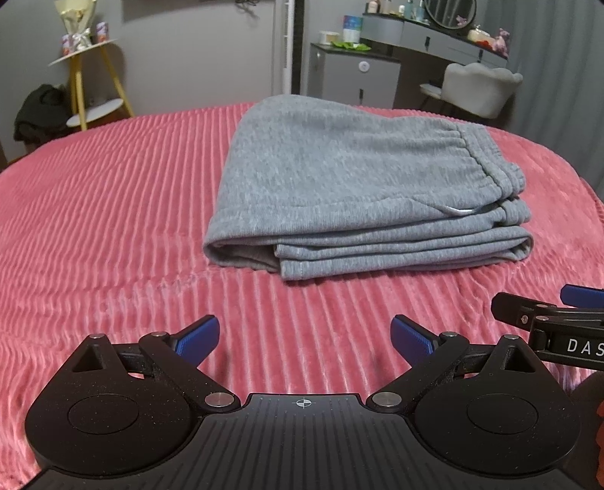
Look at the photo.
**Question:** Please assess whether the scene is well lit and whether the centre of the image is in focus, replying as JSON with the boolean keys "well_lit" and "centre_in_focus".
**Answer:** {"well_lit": true, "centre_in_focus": true}

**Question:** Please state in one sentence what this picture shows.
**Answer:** A folded grey garment rests on a pink ribbed bedspread in a bedroom, with black gripper parts with blue pads in the foreground and a dressing table and chair in the background.

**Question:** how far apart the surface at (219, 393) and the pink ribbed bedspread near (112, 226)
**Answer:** approximately 26.4 centimetres

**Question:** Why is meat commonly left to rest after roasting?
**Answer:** Resting helps the meat retain its juices when it is carved.

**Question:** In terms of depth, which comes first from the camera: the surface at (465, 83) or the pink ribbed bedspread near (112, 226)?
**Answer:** the pink ribbed bedspread near (112, 226)

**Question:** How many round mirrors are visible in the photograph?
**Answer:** One round mirror.

